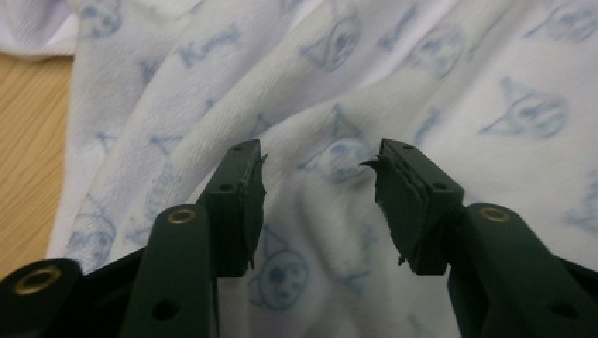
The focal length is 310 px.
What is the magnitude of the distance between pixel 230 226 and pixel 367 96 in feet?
0.25

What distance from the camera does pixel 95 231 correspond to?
0.360 feet

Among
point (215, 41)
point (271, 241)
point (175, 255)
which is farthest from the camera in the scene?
point (215, 41)

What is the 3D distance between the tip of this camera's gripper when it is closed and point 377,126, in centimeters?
3.2

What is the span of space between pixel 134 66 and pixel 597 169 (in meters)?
0.19

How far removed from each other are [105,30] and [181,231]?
0.13 m

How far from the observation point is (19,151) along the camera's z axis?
0.486 ft

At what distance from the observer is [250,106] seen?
12.2 cm

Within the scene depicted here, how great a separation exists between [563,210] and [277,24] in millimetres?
133

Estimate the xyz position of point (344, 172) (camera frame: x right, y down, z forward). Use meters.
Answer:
(0.017, 0.001, 0.115)

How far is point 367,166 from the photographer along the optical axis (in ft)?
0.38

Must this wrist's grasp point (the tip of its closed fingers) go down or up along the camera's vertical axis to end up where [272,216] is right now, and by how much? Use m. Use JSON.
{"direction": "down", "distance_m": 0.022}

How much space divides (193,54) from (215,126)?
39 millimetres

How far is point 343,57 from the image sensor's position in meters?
0.13

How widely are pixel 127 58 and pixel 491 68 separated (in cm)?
16.5

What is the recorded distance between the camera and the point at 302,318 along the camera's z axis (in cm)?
10.1

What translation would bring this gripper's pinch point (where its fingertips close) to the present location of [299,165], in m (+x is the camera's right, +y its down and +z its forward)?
(-0.004, 0.003, 0.013)

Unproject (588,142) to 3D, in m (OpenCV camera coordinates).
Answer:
(0.105, -0.010, 0.110)

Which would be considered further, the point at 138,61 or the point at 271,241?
the point at 138,61

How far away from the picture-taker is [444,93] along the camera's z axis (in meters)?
0.13

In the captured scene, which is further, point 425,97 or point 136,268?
point 425,97

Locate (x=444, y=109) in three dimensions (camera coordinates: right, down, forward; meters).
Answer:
(0.060, -0.025, 0.126)

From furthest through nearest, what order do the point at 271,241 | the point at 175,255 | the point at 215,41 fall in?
the point at 215,41 → the point at 271,241 → the point at 175,255

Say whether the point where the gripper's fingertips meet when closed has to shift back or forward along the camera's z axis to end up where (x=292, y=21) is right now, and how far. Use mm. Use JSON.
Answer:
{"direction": "forward", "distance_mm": 28}

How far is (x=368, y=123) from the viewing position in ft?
0.40

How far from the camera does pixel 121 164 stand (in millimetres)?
120

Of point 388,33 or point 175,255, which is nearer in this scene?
point 175,255
